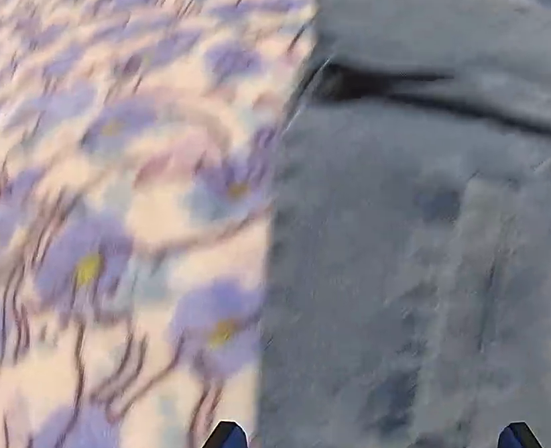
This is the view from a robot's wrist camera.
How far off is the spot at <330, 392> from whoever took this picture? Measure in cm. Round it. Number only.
14
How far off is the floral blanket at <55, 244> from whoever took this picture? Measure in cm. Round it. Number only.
19
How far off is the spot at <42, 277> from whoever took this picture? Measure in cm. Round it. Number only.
18
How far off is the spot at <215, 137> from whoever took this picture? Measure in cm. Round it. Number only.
22
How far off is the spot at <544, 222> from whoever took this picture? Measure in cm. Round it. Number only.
16
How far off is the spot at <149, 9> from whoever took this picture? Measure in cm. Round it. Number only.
34
